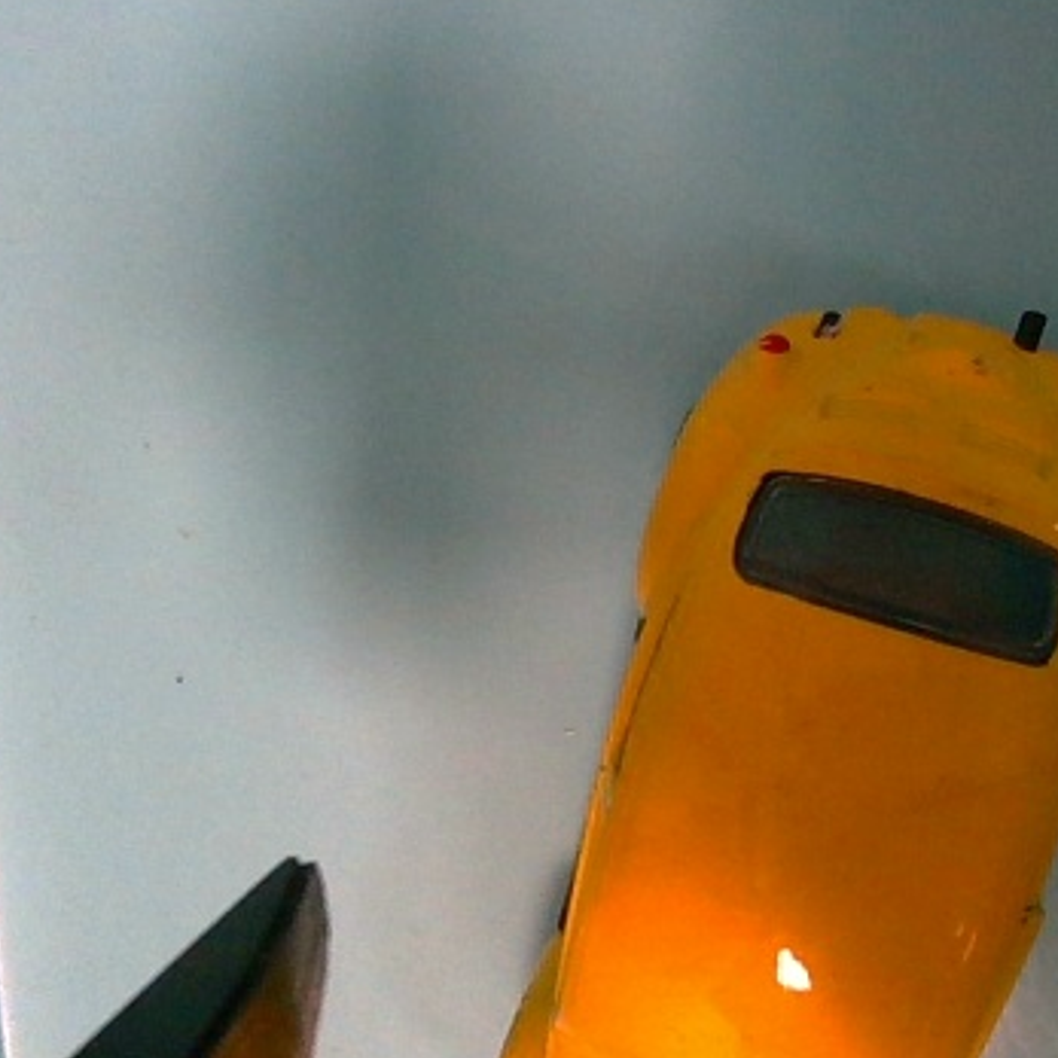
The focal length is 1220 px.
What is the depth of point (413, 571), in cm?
13.8
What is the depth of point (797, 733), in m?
0.092
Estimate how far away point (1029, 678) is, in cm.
9.2
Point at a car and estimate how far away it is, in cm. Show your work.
Position in the image: (897, 571)
Edge pixels: (613, 717), (1047, 872)
Apparent size = √((1047 − 613)² + (872 − 717)²) = 461 px
True size ≈ 3.5 cm
Distance = focal length × true size ÷ apparent size = 1220 × 3.5 ÷ 461 = 9.3 cm
